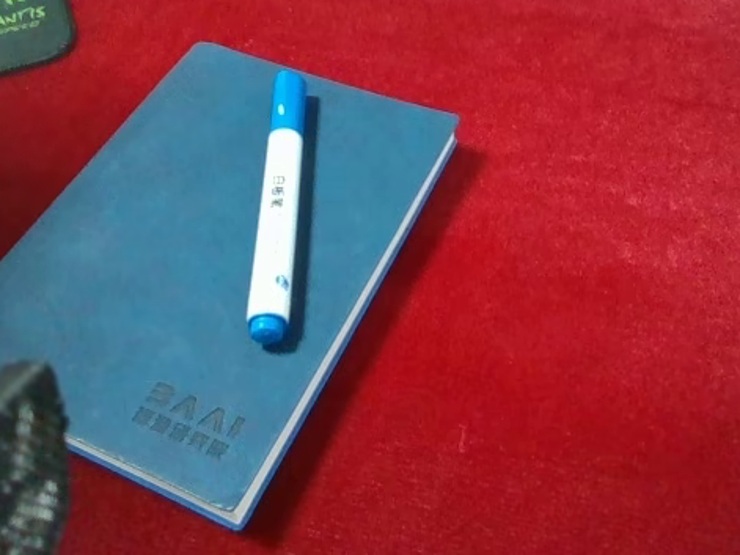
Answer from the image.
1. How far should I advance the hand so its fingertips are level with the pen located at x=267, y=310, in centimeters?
22.9
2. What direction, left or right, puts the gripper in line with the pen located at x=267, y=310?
left
